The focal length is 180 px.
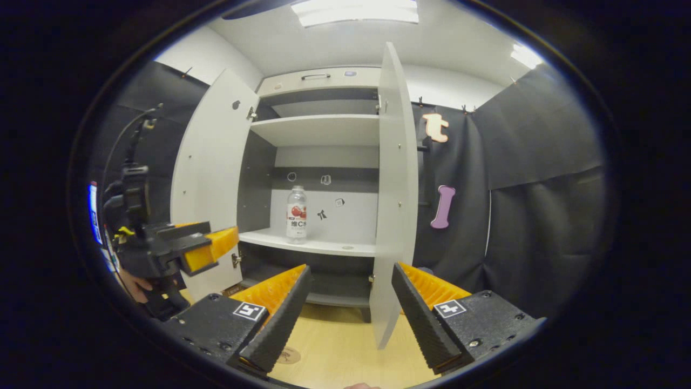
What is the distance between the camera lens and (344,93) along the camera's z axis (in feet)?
1.739

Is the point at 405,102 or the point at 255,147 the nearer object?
the point at 405,102

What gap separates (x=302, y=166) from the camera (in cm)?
77.5

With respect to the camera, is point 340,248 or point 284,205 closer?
point 340,248

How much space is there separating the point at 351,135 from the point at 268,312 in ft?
2.147

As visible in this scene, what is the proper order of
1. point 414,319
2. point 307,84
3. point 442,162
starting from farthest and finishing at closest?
point 442,162 > point 307,84 > point 414,319

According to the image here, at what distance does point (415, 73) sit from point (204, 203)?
6.095 ft

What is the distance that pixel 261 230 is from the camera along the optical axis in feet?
2.184

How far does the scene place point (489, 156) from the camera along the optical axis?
0.810 meters

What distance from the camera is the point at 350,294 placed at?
0.547 meters

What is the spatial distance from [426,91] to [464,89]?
1.548ft

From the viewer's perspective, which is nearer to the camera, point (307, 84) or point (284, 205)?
point (307, 84)

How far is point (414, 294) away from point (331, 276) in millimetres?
700

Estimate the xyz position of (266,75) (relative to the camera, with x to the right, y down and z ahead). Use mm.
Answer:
(-344, -601, 510)

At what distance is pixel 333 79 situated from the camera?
1.610 ft

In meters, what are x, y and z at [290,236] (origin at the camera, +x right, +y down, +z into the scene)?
(-0.179, 0.140, 0.525)

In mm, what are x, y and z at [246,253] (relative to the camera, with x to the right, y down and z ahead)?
(-387, 240, 562)

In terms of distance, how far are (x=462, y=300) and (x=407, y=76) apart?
175.4cm

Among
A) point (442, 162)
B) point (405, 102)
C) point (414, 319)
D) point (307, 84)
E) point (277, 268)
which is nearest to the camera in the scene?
point (414, 319)

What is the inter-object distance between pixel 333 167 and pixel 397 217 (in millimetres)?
557

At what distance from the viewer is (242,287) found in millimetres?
488

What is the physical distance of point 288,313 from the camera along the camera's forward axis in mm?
81

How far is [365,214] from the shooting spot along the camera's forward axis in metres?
0.749
